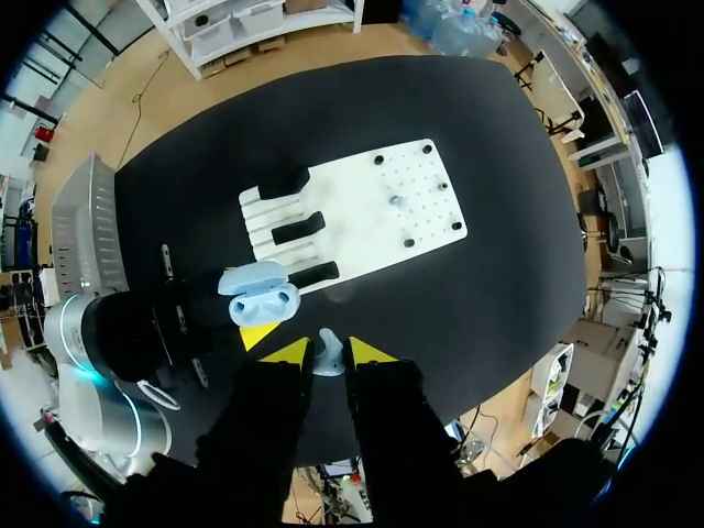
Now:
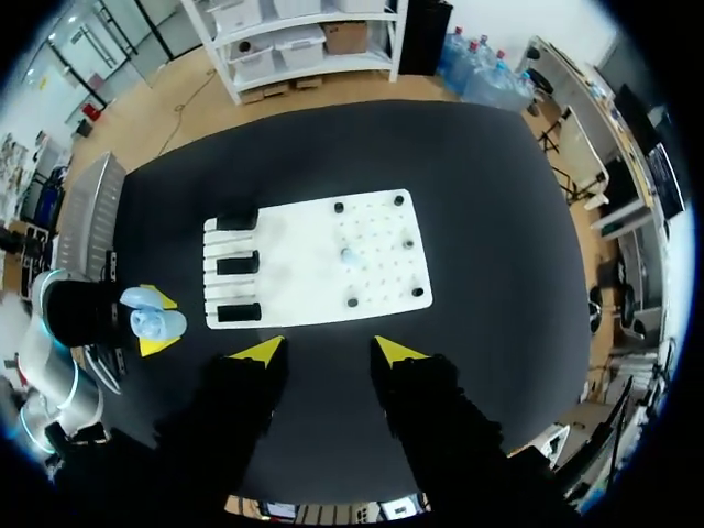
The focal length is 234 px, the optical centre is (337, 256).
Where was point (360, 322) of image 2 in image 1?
[415, 260]
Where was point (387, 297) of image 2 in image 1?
[434, 234]
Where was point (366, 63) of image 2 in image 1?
[328, 17]
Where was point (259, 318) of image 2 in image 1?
[337, 275]
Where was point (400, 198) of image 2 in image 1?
[429, 147]
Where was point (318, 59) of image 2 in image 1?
[278, 21]
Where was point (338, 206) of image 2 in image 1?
[378, 158]
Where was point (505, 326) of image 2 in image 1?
[521, 248]
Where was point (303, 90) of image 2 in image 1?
[265, 53]
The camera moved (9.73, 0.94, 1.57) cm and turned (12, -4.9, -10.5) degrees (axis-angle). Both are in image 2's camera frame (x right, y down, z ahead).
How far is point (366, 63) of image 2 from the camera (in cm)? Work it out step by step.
Same point in image 1: (328, 17)
Lens distortion: too large to triangulate
Depth ~ 115.1 cm
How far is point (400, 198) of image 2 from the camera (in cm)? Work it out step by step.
Same point in image 1: (429, 147)
Lens distortion: too large to triangulate
Depth ~ 28.8 cm
